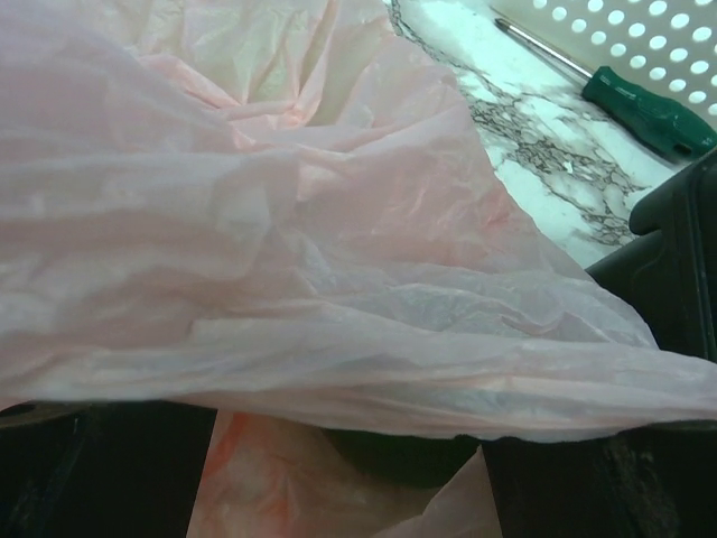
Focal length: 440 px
Q: Not the pixel distance, the real one: how far is pixel (627, 135) from pixel (615, 290) in millimetres?
A: Looks like 189 mm.
Q: Tell me: pixel (262, 508) or pixel (622, 207), which is nearer the camera?
A: Pixel (262, 508) is closer to the camera.
Q: Where along the depth axis is pixel (529, 482), counting from the camera in millimetres?
A: It's about 85 mm away.
Q: Give me the difference in range between pixel (627, 135) and pixel (174, 415), the first being farther. Measure in millimetres.
A: About 193 mm.
Q: is pixel (418, 35) further away than 560 mm from cam
A: no
Q: What's the camera's distance to pixel (615, 290) in millimetres?
A: Around 153 mm.
Q: How far apart are pixel (622, 207) and pixel (529, 482) in real space, point to point in millimetres?
A: Just about 236 mm.
